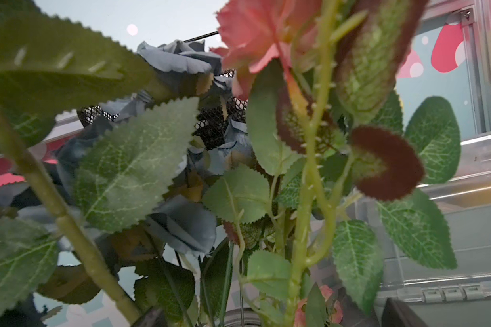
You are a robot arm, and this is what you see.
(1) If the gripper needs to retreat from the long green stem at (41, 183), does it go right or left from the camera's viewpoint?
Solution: right
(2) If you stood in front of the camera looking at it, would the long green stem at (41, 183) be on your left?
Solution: no
